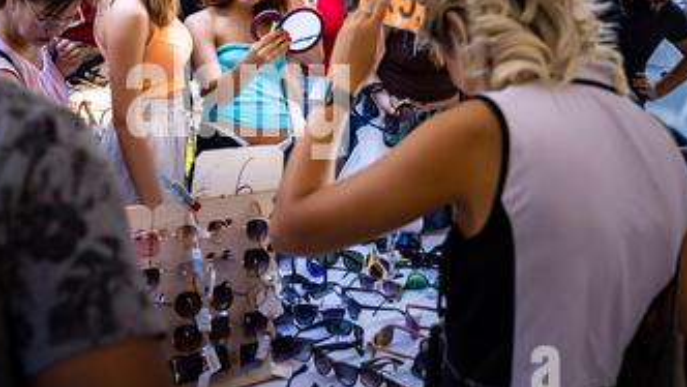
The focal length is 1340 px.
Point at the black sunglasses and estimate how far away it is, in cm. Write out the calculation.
Location: (195, 365)
Edges: (172, 371), (228, 356)
Span in the image = √((228 - 172)² + (371 - 356)²) = 58 px
True span ≈ 10.7 cm
Depth = focal length × true span / span in the image = 1340 × 10.7 / 58 = 247.2 cm
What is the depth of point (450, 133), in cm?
165.3
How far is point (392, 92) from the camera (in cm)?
337.8
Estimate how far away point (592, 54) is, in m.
1.753
